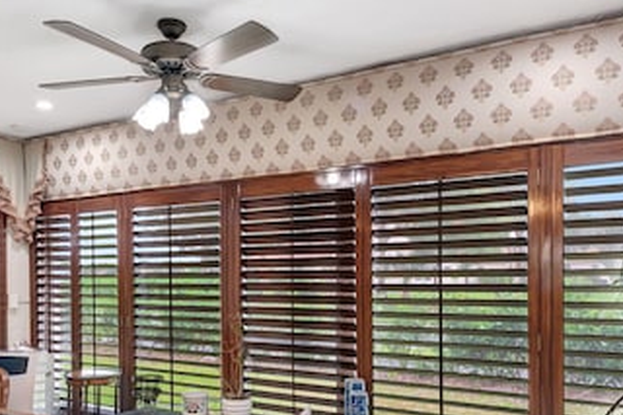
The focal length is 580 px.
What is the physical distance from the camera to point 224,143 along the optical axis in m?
4.06

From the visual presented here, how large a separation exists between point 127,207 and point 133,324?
916 mm

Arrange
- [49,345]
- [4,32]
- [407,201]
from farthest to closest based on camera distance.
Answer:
[49,345] > [407,201] > [4,32]

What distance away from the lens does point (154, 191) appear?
171 inches

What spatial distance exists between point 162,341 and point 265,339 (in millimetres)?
919

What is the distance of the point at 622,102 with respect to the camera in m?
2.99

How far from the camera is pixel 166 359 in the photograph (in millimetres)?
4106

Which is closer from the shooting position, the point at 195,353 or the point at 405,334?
the point at 405,334

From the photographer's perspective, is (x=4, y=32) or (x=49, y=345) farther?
(x=49, y=345)

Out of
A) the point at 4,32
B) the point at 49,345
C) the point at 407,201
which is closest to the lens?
the point at 4,32

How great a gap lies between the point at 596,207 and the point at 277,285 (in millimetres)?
1861

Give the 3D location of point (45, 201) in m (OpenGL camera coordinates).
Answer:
(-2.33, 0.04, -4.90)

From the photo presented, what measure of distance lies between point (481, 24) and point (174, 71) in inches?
60.2

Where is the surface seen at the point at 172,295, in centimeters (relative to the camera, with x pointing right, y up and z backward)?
(-104, -66, -415)

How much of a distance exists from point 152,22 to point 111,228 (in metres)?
2.15

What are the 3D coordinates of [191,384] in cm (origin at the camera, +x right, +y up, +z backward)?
(-87, -129, -398)

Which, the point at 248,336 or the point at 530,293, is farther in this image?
the point at 248,336

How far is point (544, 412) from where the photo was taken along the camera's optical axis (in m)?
2.95

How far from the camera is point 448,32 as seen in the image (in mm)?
3165

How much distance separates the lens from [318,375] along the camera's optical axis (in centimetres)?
355

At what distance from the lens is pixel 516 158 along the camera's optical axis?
126 inches

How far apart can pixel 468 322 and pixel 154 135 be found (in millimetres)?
2620

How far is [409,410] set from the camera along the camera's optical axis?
10.7 ft
